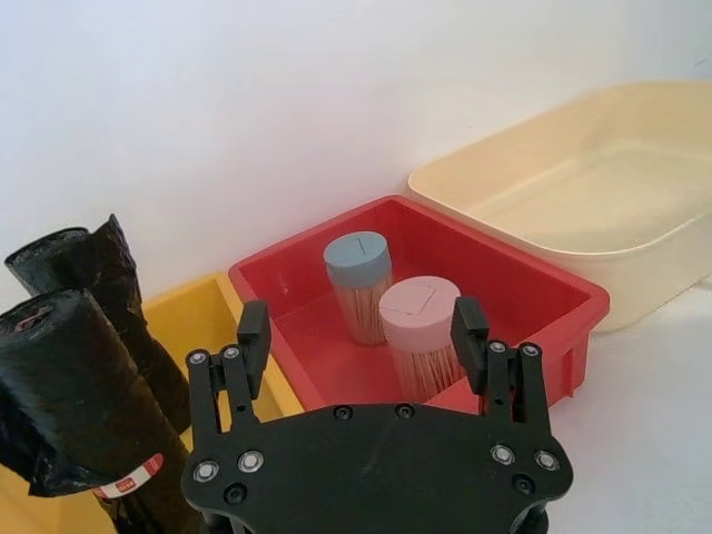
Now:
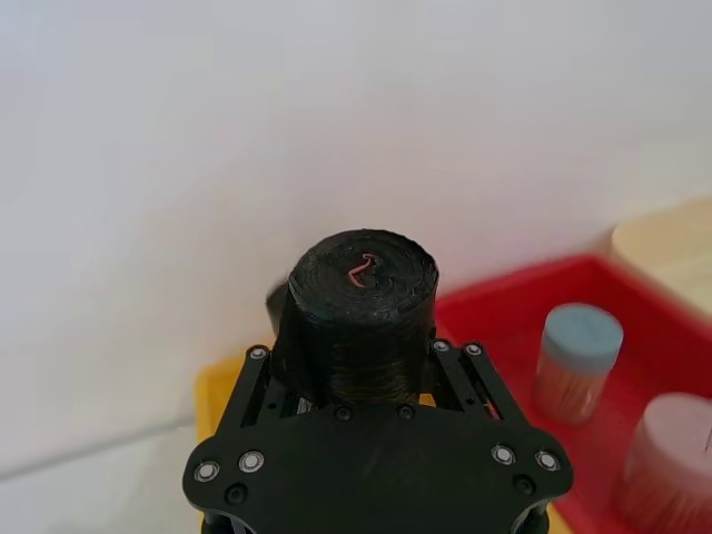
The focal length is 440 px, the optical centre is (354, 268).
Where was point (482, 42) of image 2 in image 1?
[228, 65]
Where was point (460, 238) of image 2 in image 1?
[271, 238]
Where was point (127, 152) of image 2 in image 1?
out of view
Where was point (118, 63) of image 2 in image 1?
out of view
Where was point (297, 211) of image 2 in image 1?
hidden
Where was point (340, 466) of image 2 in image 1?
on the gripper
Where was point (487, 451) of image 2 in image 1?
on the gripper
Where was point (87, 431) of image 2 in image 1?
out of view
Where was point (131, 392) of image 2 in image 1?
out of view
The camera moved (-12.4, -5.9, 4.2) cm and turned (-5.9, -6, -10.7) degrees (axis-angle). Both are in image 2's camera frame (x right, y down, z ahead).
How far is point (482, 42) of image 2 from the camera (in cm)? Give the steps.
In image 1: (228, 65)
Lens distortion: small
Without the rotation = (228, 65) rotated by (5.9, 6, 10.7) degrees = (316, -5)
Parallax in x = 316 - 482 = -166 px
Pixels from centre = 316 - 354 = -38 px
Depth = (focal length × move right - pixels from centre × move ahead) / parallax = (440 × (-12.4) - (-38) × 4.2) / (-166) = (-5456 - (-159.6)) / (-166) = -5296.4 / (-166) = 31.9 cm
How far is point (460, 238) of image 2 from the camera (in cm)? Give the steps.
In image 1: (271, 238)
Lens distortion: small
Without the rotation = (271, 238) rotated by (5.9, 6, 10.7) degrees = (328, 182)
Parallax in x = 328 - 460 = -132 px
Pixels from centre = 328 - 354 = -26 px
Depth = (focal length × move right - pixels from centre × move ahead) / parallax = (440 × (-12.4) - (-26) × 4.2) / (-132) = (-5456 - (-109.2)) / (-132) = -5346.8 / (-132) = 40.5 cm
